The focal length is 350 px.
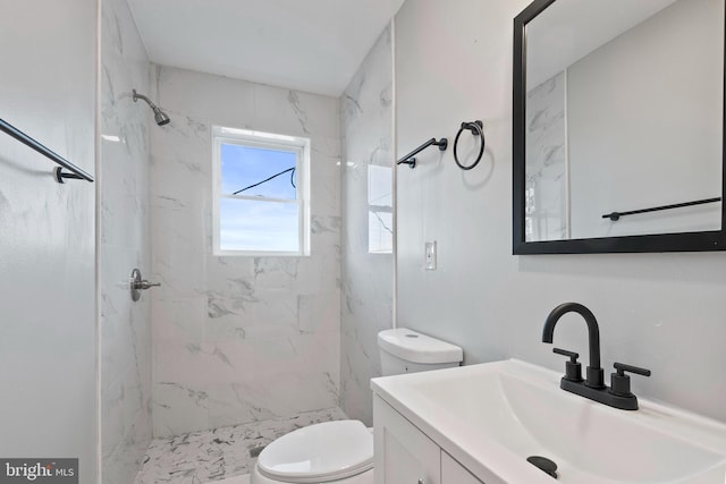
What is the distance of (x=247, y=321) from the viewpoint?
245 cm

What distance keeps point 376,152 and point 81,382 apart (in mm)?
1687

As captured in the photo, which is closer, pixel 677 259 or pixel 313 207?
pixel 677 259

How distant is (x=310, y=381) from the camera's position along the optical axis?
2.60 m

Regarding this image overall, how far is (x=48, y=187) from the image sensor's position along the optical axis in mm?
1021

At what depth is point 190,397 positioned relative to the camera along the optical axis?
2305 millimetres

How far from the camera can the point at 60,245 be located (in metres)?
1.09

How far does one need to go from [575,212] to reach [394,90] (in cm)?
126

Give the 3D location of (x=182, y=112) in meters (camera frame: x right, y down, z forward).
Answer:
(-1.20, -0.86, 2.32)

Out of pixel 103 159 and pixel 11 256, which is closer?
pixel 11 256

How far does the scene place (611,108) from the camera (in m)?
0.81

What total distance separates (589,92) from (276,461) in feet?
4.88

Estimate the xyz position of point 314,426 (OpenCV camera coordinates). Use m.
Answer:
(-0.20, 0.78, 1.48)

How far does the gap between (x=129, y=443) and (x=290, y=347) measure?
1055 mm

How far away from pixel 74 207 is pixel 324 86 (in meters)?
1.85

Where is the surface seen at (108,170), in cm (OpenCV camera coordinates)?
(-110, -31, 150)

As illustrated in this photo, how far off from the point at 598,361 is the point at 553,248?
292 millimetres

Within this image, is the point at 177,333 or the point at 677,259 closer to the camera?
the point at 677,259

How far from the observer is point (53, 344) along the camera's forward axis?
1043 millimetres

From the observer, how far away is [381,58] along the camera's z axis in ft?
6.56

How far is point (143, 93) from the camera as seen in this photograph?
82.9 inches

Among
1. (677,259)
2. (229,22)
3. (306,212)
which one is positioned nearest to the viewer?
(677,259)

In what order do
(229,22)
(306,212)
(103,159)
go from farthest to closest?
(306,212), (229,22), (103,159)
